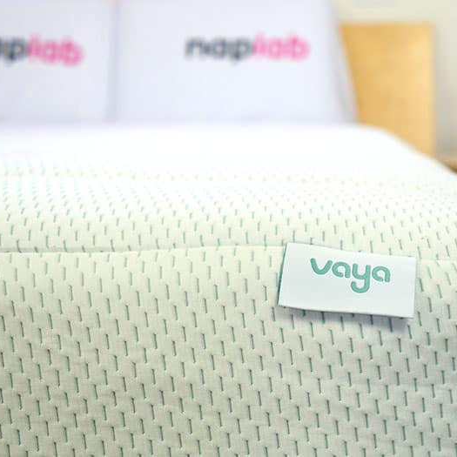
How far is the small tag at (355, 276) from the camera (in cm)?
89.9
